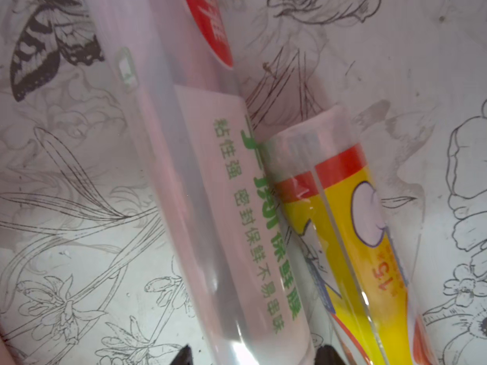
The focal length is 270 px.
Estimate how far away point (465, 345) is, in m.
0.154
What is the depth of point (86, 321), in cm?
15.7
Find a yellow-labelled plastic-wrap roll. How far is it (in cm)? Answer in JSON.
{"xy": [313, 156], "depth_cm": 10.2}
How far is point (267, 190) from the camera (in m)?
0.112
